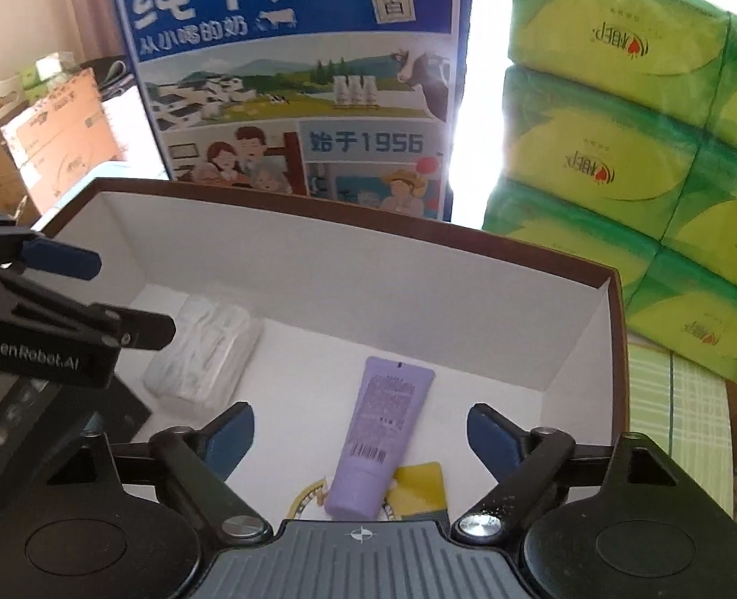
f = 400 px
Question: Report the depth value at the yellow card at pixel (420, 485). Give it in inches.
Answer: 8.2

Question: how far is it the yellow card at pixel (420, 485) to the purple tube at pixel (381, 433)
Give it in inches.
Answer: 1.5

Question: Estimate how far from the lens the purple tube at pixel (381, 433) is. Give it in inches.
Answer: 8.4

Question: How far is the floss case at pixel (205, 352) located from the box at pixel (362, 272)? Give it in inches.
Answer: 4.7

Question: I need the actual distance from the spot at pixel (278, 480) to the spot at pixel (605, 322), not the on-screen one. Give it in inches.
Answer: 7.7

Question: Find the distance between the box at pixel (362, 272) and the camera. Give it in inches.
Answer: 8.7

